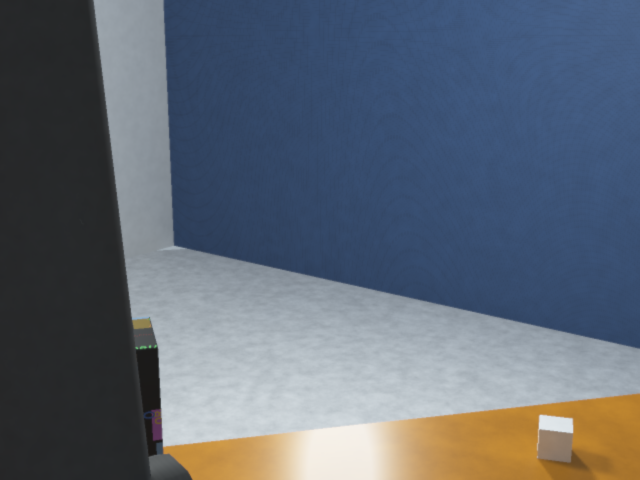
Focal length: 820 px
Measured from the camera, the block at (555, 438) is 80 cm away.
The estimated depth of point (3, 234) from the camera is 31 cm.
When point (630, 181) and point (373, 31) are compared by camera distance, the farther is point (373, 31).
